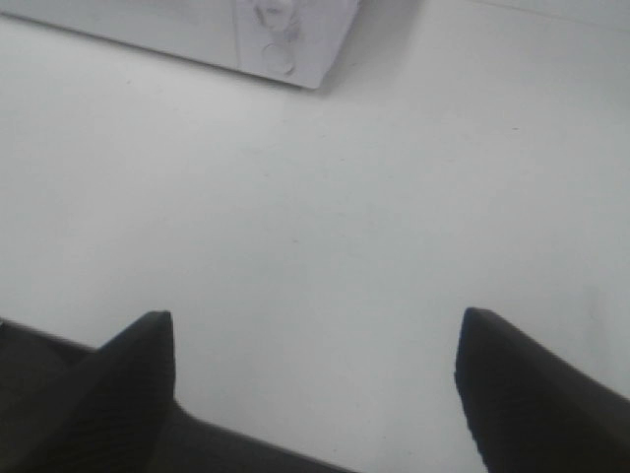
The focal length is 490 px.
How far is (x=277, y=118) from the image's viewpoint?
537mm

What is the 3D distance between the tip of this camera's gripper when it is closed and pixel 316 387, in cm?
27.7

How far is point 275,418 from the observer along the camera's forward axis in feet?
1.20

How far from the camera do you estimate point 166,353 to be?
0.11 meters

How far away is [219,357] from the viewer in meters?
0.39

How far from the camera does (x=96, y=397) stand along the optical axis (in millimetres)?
80

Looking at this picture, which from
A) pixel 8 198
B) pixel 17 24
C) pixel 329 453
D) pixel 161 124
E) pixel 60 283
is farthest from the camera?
pixel 17 24

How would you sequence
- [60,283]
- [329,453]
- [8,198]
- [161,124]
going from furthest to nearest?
[161,124]
[8,198]
[60,283]
[329,453]

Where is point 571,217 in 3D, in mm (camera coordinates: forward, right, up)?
(478, 248, 0)

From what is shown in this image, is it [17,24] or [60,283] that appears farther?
[17,24]

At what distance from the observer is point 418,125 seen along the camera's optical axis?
53.9 cm

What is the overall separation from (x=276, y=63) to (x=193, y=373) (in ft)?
1.06

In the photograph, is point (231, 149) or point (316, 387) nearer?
point (316, 387)

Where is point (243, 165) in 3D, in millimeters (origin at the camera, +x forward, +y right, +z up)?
(500, -72, 53)

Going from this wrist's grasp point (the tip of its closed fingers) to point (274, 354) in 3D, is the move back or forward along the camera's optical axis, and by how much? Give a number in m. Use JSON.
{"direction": "forward", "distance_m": 0.272}

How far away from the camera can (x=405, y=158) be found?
512mm

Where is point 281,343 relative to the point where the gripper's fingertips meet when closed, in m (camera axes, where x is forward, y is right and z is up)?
(0.277, -0.027, -0.070)

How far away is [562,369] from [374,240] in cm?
36.5

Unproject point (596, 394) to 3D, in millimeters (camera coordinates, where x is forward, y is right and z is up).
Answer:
(81, 46, -29)

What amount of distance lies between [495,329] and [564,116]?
0.53 m

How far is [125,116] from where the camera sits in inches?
20.94

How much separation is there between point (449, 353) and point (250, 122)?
0.31 meters

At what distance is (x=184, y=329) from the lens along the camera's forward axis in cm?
40.2

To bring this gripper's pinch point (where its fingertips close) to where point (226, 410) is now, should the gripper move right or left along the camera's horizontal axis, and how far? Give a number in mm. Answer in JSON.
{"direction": "left", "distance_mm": 66}

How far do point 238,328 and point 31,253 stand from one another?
199 millimetres

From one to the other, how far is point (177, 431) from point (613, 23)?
0.71 m

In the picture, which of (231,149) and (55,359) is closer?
(55,359)
